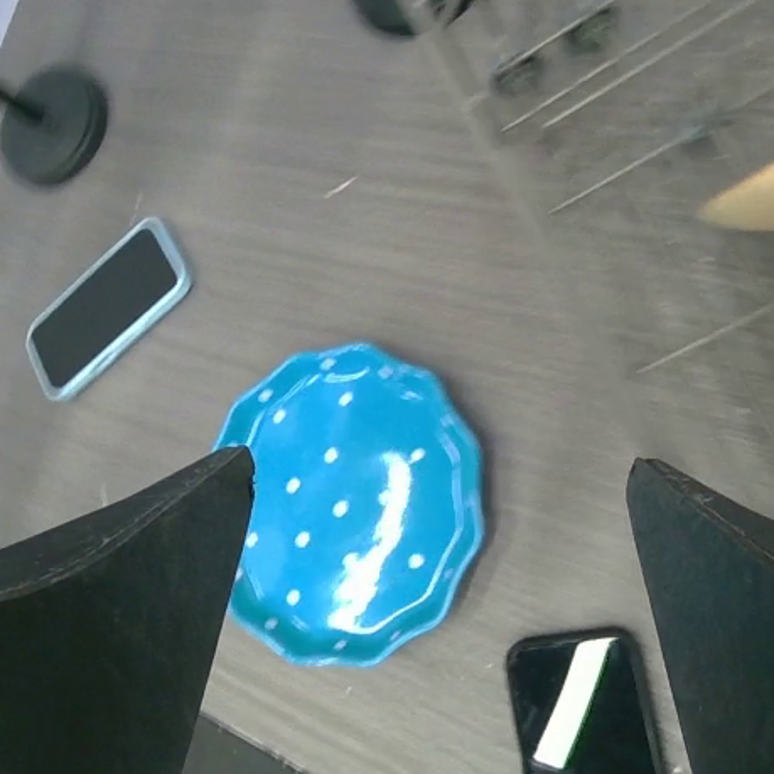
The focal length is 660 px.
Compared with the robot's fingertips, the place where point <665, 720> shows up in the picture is lower.
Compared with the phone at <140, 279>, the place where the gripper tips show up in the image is lower.
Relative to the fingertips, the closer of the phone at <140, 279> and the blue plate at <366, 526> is the blue plate.
